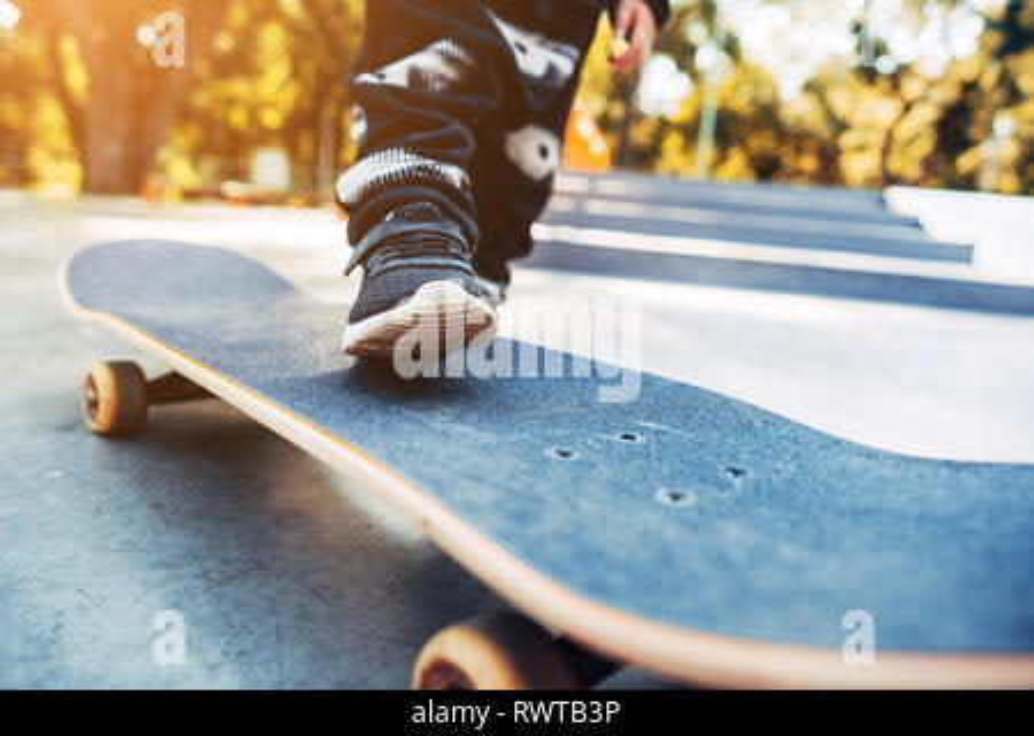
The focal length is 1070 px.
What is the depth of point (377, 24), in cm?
68.2
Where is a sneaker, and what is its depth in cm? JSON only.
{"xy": [417, 286], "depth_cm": 54.0}
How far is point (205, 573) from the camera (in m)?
0.54
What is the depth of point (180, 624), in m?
0.49
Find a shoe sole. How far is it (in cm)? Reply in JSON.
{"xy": [426, 323], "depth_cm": 53.8}
